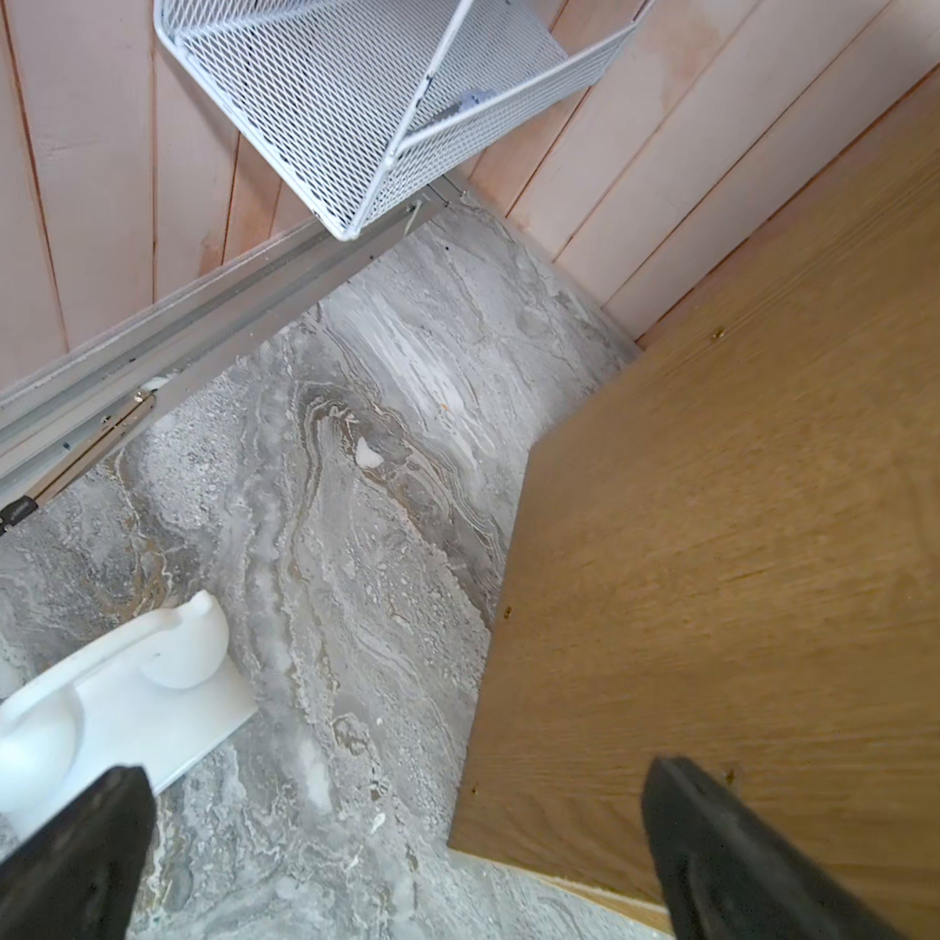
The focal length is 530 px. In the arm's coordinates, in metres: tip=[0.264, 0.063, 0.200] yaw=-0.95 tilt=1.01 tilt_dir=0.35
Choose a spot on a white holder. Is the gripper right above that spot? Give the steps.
White holder: pixel (147, 696)
Where the gripper would land: (247, 779)
Error right in the picture ≈ -0.048 m
Error up in the picture ≈ 0.023 m
Picture right, in the arm's axes = (cos(yaw), sin(yaw)) = (cos(-0.95), sin(-0.95)) = (0.582, -0.813)
Picture up, in the arm's axes = (-sin(yaw), cos(yaw)) = (0.813, 0.582)
Move = error right × picture right + error up × picture up = -0.048 × (0.582, -0.813) + 0.023 × (0.813, 0.582) = (-0.009, 0.052) m
Goal = tip + move = (0.264, 0.063) + (-0.009, 0.052) = (0.255, 0.115) m
Distance to move = √((-0.009)² + 0.052²) = 0.053 m
Lined up (within 0.02 m)? 0.053 ≥ 0.02, so no
